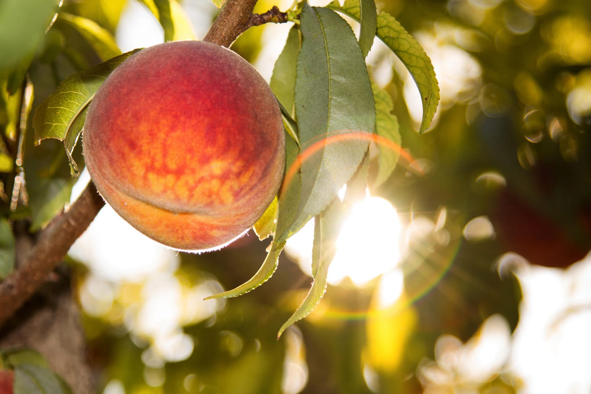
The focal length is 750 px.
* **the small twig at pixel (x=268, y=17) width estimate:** 0.4 cm
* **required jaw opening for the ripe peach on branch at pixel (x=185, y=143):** 7.0 cm
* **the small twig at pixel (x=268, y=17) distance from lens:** 28.1 cm
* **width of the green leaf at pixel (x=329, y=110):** 2.6 cm
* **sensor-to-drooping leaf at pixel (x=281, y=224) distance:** 26.2 cm
